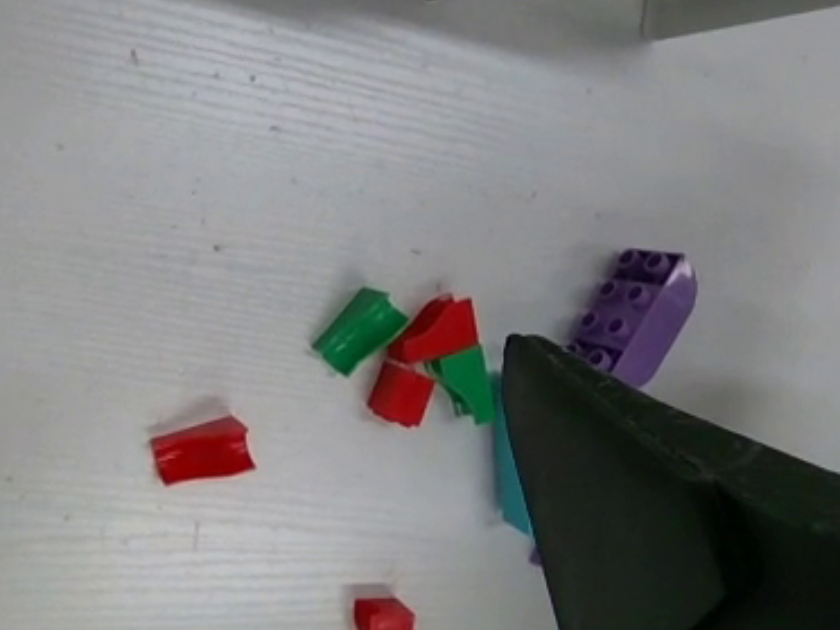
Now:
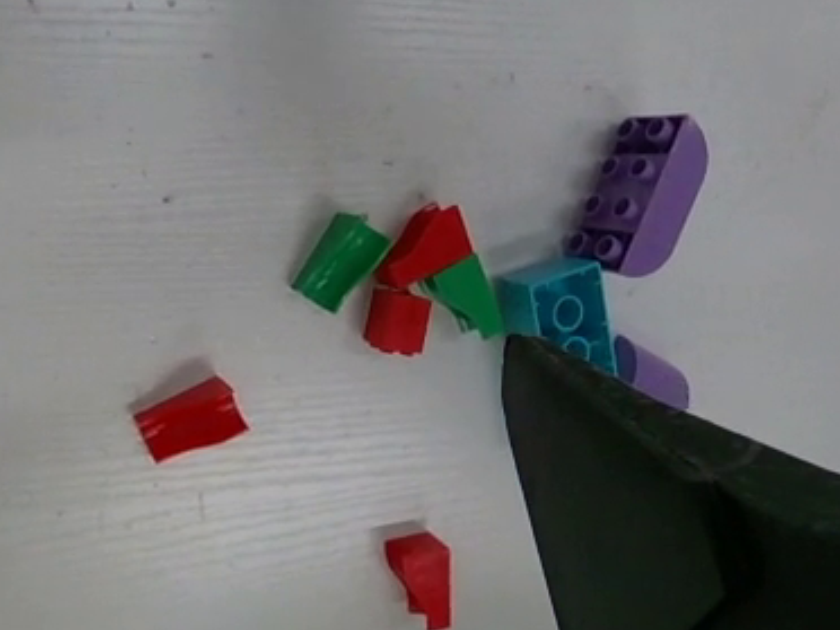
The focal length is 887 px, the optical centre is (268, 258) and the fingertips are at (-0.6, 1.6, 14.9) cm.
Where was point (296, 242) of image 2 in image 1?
[323, 307]
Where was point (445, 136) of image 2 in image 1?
[469, 236]
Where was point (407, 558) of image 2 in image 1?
[374, 618]
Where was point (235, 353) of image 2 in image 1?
[253, 398]
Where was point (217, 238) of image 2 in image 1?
[255, 291]
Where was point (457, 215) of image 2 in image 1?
[469, 308]
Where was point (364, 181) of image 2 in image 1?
[392, 264]
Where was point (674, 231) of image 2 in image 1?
[658, 355]
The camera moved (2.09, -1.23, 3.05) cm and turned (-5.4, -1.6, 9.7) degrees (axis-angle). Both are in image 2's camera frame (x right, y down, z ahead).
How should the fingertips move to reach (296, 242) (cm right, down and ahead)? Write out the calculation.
In image 1: (323, 307)
Lens distortion: small
Corrected for the turn = (323, 307) rotated by (5.4, 1.6, -9.7) degrees = (348, 212)
Parallax in x = 348 - 296 = 52 px
Pixels from centre = 348 - 268 = 80 px
Depth = (focal length * move right - pixels from centre * move ahead) / parallax = (887 * 2.09 - 80 * 3.05) / 52 = (1853.83 - 244) / 52 = 1609.83 / 52 = 31.0 cm
Right of the camera = (x - centre x) * depth / focal length = (296 - 268) * 31.0 / 887 = 1.0 cm
Down from the camera = (y - centre y) * depth / focal length = (242 - 258) * 31.0 / 887 = -0.6 cm
From the fingertips = (right, down, depth) - fingertips = (1.0, -0.6, 31.0) - (-0.6, 1.6, 14.9) = (1.6, -2.2, 16.1) cm
If I closed now, would that point be between the fingertips? no
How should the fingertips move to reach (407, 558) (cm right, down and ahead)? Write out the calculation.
In image 1: (374, 618)
Lens distortion: small
Corrected for the turn = (374, 618) rotated by (5.4, 1.6, -9.7) degrees = (446, 502)
Parallax in y = 502 - 558 = -56 px
Pixels from centre = 502 - 258 = 244 px
Depth = (focal length * move down - pixels from centre * move ahead) / parallax = (887 * (-1.23) - 244 * 3.05) / (-56) = (-1091.01 - 744.2) / (-56) = -1835.21 / (-56) = 32.8 cm
Right of the camera = (x - centre x) * depth / focal length = (407 - 268) * 32.8 / 887 = 5.1 cm
Down from the camera = (y - centre y) * depth / focal length = (558 - 258) * 32.8 / 887 = 11.1 cm
From the fingertips = (right, down, depth) - fingertips = (5.1, 11.1, 32.8) - (-0.6, 1.6, 14.9) = (5.7, 9.5, 17.9) cm
If I closed now, would that point be between the fingertips? no
